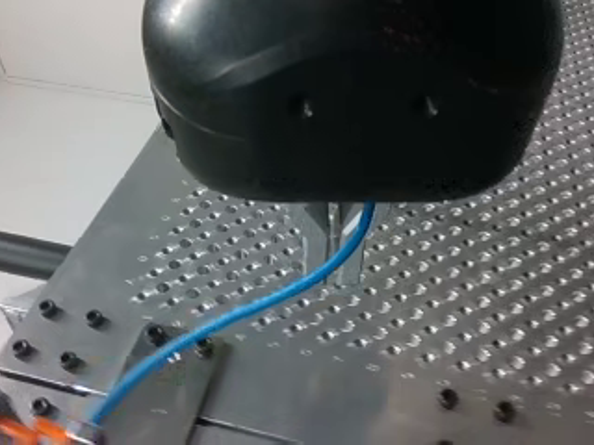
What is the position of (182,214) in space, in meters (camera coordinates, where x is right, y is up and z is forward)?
(-0.083, 0.006, 0.410)

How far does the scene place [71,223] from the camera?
1.365m

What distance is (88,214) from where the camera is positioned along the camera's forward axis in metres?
1.388

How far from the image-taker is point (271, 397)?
0.309 meters

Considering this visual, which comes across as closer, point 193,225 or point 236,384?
point 236,384

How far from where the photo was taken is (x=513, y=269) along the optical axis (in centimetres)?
38.3

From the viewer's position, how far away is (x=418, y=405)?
1.014ft

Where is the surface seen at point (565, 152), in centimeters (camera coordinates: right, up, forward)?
(22.1, 5.7, 47.2)

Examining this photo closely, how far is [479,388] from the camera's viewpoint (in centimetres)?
31.8

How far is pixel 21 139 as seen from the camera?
156.9cm

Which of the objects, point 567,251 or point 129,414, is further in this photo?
point 567,251

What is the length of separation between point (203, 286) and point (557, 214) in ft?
0.868

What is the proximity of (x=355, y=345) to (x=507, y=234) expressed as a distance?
0.489ft

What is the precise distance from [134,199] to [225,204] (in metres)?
0.068

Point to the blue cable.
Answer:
(260, 306)

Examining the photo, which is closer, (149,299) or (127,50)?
(149,299)

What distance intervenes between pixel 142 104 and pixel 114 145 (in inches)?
7.71

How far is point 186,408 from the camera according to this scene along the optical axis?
0.980ft
